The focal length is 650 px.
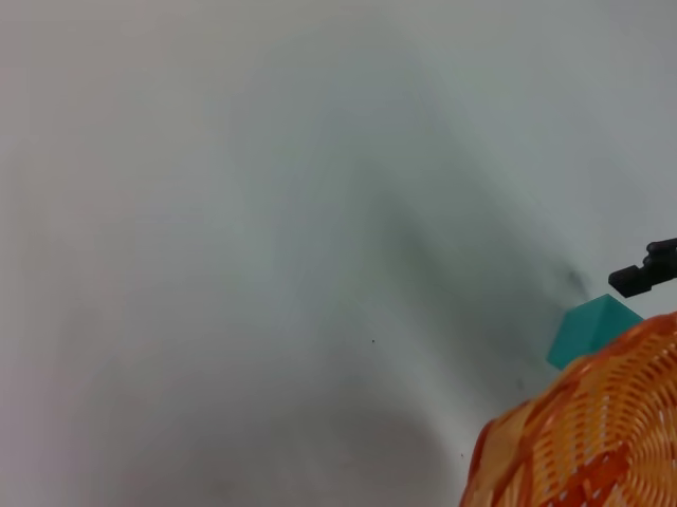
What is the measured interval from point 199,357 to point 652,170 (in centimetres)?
26.6

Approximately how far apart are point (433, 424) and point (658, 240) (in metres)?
0.164

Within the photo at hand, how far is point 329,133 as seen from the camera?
330 mm

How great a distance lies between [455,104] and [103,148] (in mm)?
180

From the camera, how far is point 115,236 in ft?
0.985

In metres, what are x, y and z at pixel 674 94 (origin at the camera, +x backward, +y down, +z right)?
(-0.376, -0.096, 0.194)

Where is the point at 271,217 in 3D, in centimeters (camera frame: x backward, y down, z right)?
(-31.6, -2.1, -3.2)

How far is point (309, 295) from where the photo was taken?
314mm

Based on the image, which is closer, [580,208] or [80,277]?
[80,277]

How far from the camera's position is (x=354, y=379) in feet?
1.021

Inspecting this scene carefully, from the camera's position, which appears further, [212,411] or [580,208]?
[580,208]

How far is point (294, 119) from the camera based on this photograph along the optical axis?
327 mm

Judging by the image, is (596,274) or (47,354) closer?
(47,354)

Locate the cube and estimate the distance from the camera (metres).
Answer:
(590, 326), 0.316 metres

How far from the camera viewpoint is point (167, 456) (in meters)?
0.288

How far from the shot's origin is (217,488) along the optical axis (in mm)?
290

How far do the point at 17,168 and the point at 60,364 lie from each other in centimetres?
9.2

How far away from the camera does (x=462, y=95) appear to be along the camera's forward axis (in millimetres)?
349
